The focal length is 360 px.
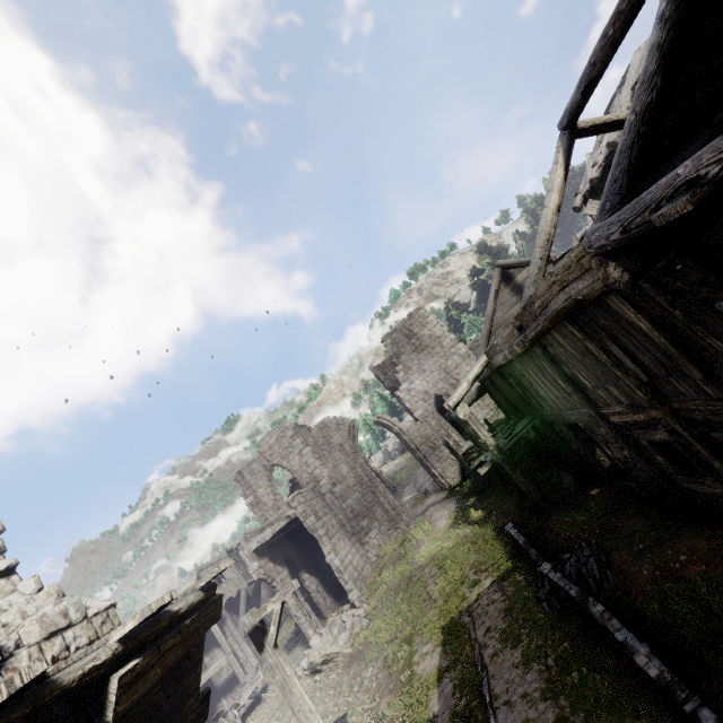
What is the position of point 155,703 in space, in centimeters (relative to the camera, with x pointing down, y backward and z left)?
(496, -525, 299)

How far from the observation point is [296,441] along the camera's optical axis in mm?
25906

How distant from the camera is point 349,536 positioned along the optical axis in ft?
76.5

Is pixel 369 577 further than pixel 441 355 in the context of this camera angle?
No

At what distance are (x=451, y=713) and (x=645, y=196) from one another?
10.7 metres

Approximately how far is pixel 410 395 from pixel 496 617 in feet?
54.5

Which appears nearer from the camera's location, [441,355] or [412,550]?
[412,550]

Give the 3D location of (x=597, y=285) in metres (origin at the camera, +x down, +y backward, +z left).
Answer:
(-1.15, -5.45, -3.55)

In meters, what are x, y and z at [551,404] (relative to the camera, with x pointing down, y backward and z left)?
(1.38, -11.43, -6.02)

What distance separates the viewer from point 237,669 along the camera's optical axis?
2305cm

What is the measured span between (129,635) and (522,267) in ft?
66.1

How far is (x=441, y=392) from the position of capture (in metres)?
25.6

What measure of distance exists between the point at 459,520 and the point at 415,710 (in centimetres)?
878

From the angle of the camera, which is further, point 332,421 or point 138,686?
point 332,421

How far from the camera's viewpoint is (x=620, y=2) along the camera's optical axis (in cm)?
676

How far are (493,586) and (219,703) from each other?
24.6 meters

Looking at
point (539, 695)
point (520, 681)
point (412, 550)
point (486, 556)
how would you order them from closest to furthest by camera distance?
point (539, 695) → point (520, 681) → point (486, 556) → point (412, 550)

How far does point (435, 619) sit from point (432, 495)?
13.9 m

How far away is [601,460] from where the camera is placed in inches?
439

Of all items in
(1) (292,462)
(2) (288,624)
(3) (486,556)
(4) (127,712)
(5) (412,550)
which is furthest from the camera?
(2) (288,624)

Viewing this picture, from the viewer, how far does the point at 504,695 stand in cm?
757

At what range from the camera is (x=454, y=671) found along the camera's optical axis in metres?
9.30

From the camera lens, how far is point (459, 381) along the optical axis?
25.5 metres
